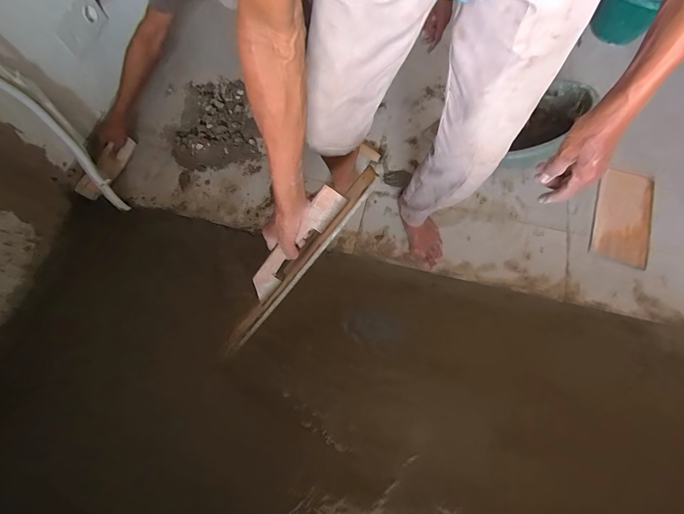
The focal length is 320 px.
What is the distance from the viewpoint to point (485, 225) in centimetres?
98.3

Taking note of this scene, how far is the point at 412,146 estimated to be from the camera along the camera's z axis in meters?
1.089

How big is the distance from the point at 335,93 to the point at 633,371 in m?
1.002

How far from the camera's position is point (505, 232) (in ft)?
3.218

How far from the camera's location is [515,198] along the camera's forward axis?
39.86 inches

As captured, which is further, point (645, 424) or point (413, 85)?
point (413, 85)

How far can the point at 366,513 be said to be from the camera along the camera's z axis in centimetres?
73.4

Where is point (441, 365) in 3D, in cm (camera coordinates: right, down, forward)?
(26.0, 28.2, 84.4)

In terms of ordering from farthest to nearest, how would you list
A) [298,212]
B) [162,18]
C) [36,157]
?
[162,18]
[36,157]
[298,212]

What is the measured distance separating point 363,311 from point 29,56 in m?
1.086

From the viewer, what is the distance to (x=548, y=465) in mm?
811

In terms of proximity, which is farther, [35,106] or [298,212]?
[35,106]

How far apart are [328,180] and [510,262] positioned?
0.610 metres

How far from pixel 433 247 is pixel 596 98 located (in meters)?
0.630

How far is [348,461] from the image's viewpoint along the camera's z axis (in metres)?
0.766

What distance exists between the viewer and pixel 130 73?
3.250ft

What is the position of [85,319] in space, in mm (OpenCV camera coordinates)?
(-867, 210, 1096)

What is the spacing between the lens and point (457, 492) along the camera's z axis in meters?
0.758

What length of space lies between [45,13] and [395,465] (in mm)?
1407

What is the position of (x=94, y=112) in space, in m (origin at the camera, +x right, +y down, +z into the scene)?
(-0.770, -0.448, 1.008)

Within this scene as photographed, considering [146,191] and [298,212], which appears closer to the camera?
[298,212]

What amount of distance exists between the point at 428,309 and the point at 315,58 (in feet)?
2.138

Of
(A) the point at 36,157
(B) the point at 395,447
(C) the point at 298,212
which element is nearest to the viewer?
(C) the point at 298,212
